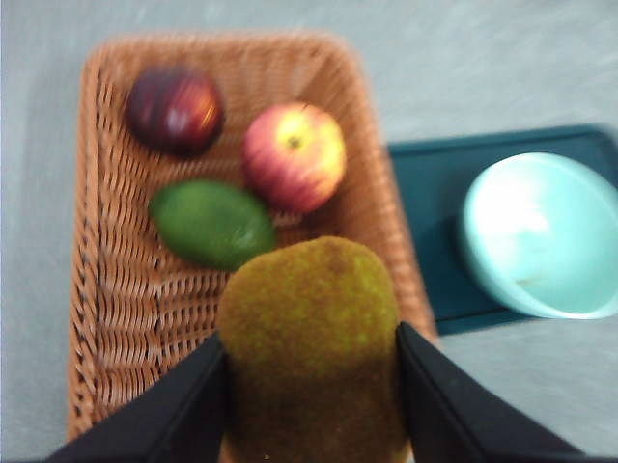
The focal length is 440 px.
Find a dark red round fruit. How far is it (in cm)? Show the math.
Location: (176, 110)
Edges: (128, 101), (222, 121)
Size in pixels = √((222 − 128)² + (121 − 101)²) = 96 px
Real size ≈ 6.4 cm
Distance from the camera = focal length × real size ÷ size in pixels = 440 × 6.4 ÷ 96 = 29.3 cm
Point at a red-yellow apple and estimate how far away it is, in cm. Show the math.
Location: (294, 157)
Edges: (294, 103), (294, 211)
Size in pixels = 211 − 103 = 108 px
Real size ≈ 7.2 cm
Distance from the camera = focal length × real size ÷ size in pixels = 440 × 7.2 ÷ 108 = 29.3 cm
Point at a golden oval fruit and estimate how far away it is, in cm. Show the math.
Location: (312, 338)
Edges: (228, 359), (394, 347)
Size in pixels = √((394 − 228)² + (359 − 347)²) = 166 px
Real size ≈ 3.8 cm
Distance from the camera = focal length × real size ÷ size in pixels = 440 × 3.8 ÷ 166 = 10.1 cm
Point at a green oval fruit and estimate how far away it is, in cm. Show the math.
Location: (212, 222)
Edges: (167, 246), (255, 198)
Size in pixels = √((255 − 167)² + (246 − 198)²) = 100 px
Real size ≈ 6.2 cm
Distance from the camera = focal length × real size ÷ size in pixels = 440 × 6.2 ÷ 100 = 27.3 cm
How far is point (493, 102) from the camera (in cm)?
41.8
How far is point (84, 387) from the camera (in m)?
0.219
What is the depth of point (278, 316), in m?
0.096
